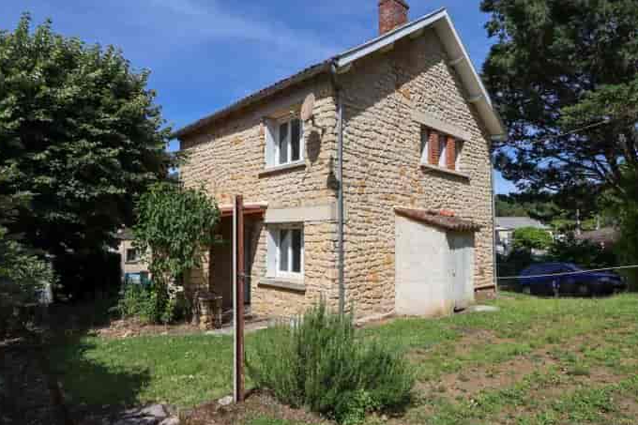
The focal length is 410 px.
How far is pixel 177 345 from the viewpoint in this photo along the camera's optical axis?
733 cm

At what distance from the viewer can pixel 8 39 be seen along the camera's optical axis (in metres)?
8.85

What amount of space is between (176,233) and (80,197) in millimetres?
2389

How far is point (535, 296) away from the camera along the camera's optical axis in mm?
15039

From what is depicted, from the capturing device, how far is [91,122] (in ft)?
30.8

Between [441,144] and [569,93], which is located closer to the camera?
[441,144]

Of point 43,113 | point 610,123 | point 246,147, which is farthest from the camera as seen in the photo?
point 610,123

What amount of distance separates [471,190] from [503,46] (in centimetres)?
1081

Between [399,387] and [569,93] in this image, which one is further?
[569,93]

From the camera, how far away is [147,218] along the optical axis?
30.4 ft

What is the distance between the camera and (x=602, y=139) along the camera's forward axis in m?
18.8

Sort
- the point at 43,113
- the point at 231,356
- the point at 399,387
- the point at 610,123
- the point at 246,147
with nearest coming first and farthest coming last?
the point at 399,387 → the point at 231,356 → the point at 43,113 → the point at 246,147 → the point at 610,123

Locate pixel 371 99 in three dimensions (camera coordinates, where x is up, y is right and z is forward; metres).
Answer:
(2.68, 1.24, 9.74)

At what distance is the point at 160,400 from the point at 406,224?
6.87m

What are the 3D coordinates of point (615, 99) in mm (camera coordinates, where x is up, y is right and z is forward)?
(4281, 11244, 15690)

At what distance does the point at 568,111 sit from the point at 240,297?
1699 cm

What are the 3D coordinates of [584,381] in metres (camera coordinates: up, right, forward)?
(-2.05, 3.23, 5.04)

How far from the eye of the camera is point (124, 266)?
30.9m

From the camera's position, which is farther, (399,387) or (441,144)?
(441,144)

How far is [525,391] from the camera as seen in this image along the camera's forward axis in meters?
4.79

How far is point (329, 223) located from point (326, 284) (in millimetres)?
1284

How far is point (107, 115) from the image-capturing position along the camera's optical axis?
374 inches

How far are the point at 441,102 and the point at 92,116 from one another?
946cm
